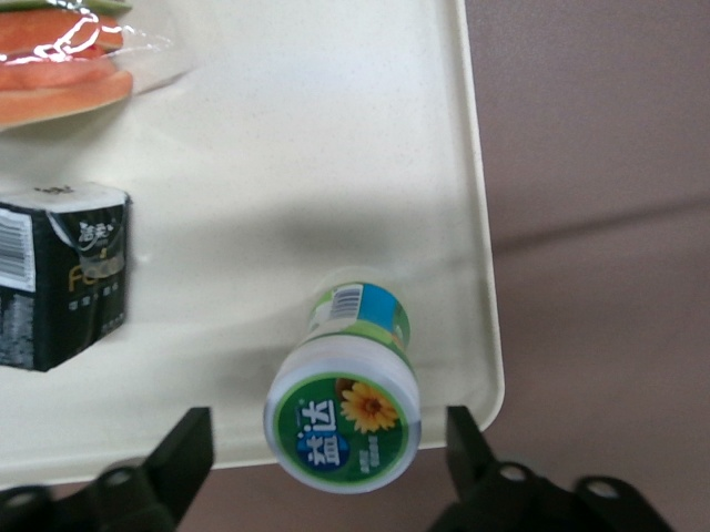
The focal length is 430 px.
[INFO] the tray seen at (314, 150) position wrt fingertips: 0.5 in left, 4.0 in up and 2.2 in forward.
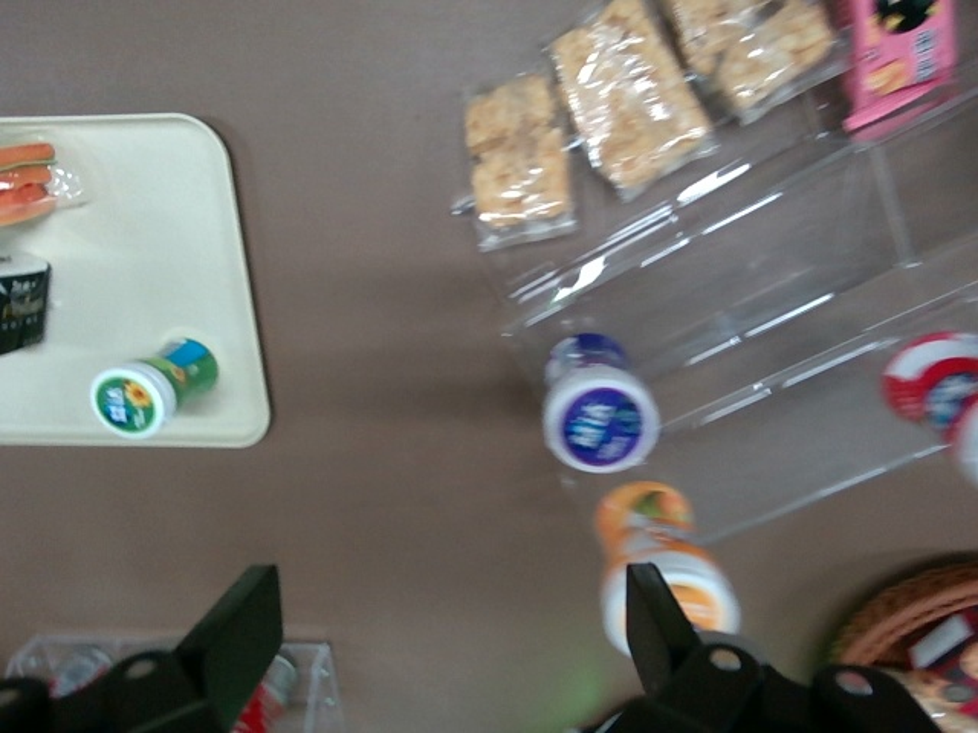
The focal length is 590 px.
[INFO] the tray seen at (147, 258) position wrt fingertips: 10.6 in left, 3.9 in up and 12.8 in forward.
